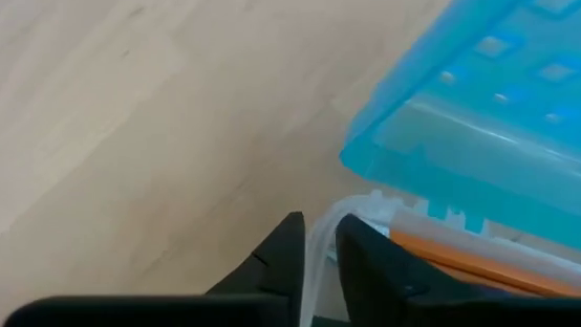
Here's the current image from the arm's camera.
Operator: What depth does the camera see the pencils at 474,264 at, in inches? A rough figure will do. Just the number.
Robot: 5
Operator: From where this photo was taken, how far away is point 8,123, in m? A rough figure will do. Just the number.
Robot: 0.12
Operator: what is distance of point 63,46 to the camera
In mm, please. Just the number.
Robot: 122
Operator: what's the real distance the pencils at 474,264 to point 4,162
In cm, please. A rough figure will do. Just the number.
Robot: 18
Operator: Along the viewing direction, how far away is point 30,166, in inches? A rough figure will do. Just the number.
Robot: 5
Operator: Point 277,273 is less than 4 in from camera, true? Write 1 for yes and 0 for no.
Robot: 1
